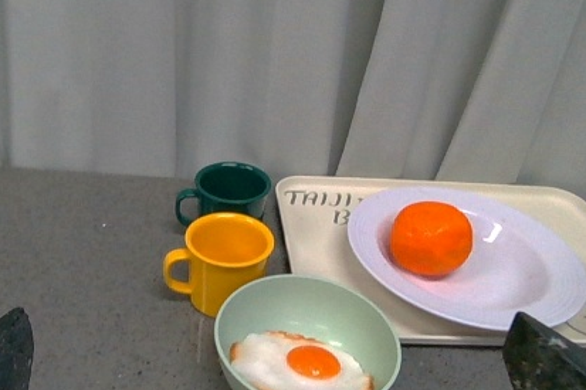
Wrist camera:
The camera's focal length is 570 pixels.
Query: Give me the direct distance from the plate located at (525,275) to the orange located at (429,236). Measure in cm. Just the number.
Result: 13.2
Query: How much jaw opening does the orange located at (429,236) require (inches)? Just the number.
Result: 3.0
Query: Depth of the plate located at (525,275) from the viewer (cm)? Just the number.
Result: 57.6
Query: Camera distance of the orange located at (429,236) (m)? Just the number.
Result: 0.531
